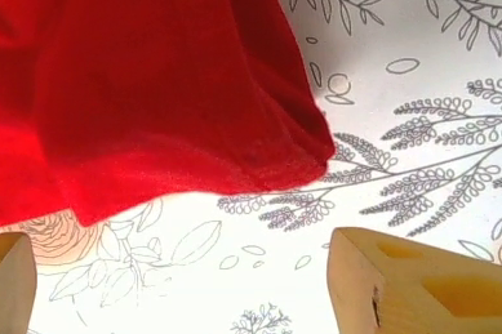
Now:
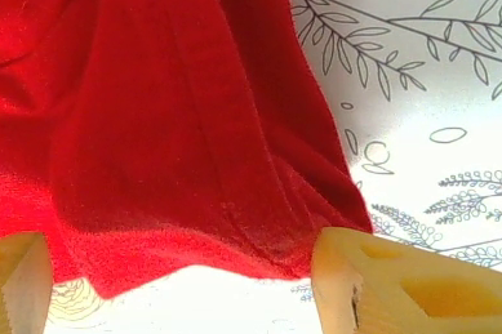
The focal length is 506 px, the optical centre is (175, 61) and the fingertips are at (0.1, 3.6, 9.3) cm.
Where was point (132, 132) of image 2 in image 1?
[117, 54]
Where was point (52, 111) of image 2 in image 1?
[34, 40]
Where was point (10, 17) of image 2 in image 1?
out of view
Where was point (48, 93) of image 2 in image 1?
[30, 22]
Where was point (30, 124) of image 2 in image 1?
[12, 55]
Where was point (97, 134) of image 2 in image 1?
[84, 57]
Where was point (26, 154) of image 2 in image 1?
[9, 85]
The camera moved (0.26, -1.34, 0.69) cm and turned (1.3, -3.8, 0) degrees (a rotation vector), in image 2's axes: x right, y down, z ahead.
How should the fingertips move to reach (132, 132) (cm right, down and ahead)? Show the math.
Match in image 1: (117, 54)
Lens distortion: small
With the camera's turn undone = (117, 54) rotated by (-1.3, 3.8, 0) degrees = (151, 65)
Shift in y = 65 - 132 = -67 px
Pixels from centre = 65 - 61 = 4 px
Depth = (focal length * move down - pixels from centre * move ahead) / shift = (506 * (-1.34) - 4 * 0.69) / (-67) = (-678.04 - 2.76) / (-67) = -680.8 / (-67) = 10.2 cm
Right of the camera = (x - centre x) * depth / focal length = (132 - 175) * 10.2 / 506 = -0.9 cm
Down from the camera = (y - centre y) * depth / focal length = (132 - 61) * 10.2 / 506 = 1.4 cm
Offset = (right, down, depth) - fingertips = (-0.9, 1.4, 10.2) - (0.1, 3.6, 9.3) = (-1.0, -2.2, 0.9) cm
Between the fingers? no
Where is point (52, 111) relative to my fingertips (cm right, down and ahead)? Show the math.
Match in image 1: (34, 40)
Lens distortion: small
With the camera's turn undone = (34, 40) rotated by (-1.3, 3.8, 0) degrees = (70, 52)
Shift in y = 52 - 111 = -59 px
Pixels from centre = 52 - 61 = -9 px
Depth = (focal length * move down - pixels from centre * move ahead) / shift = (506 * (-1.34) - (-9) * 0.69) / (-59) = (-678.04 - (-6.21)) / (-59) = -671.83 / (-59) = 11.4 cm
Right of the camera = (x - centre x) * depth / focal length = (52 - 175) * 11.4 / 506 = -2.8 cm
Down from the camera = (y - centre y) * depth / focal length = (111 - 61) * 11.4 / 506 = 1.1 cm
Offset = (right, down, depth) - fingertips = (-2.8, 1.1, 11.4) - (0.1, 3.6, 9.3) = (-2.9, -2.5, 2.1) cm
Between the fingers? no
